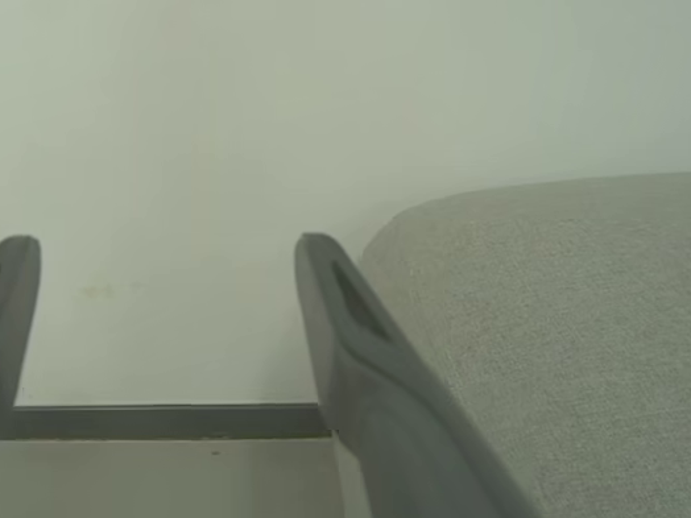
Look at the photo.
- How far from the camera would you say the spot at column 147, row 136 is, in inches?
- Maybe 21.6 in.
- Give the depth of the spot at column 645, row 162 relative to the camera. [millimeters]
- Looks like 599 mm.
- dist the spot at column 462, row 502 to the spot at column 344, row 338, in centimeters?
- The distance is about 2.9 cm.
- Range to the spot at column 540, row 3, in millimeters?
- Roughly 526 mm.
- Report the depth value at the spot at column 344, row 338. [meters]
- Roughly 0.091 m.
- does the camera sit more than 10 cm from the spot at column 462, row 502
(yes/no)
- No
